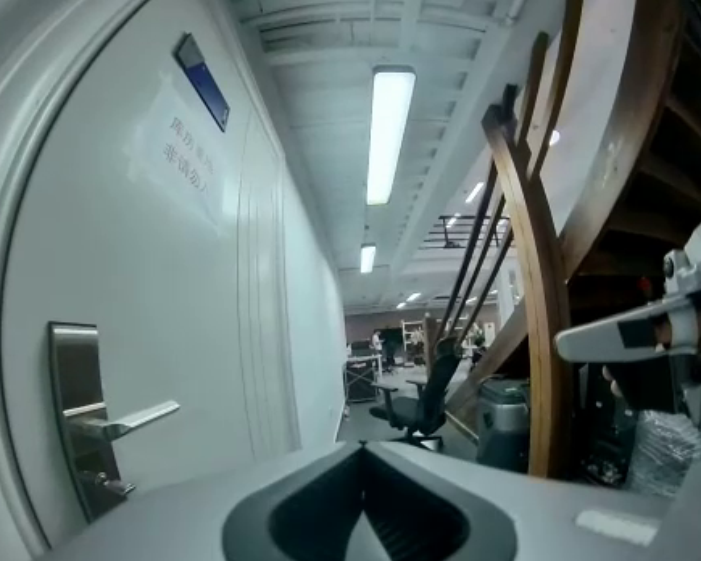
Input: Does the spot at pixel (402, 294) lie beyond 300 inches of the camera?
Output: no
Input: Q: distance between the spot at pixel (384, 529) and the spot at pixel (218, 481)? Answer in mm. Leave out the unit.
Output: 71
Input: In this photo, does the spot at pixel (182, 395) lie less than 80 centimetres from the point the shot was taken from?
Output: yes
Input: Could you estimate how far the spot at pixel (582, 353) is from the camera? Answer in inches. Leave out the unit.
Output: 4.8
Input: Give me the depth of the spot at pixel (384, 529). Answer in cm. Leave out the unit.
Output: 6.8
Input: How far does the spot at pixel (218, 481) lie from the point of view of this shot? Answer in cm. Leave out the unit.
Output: 5.6
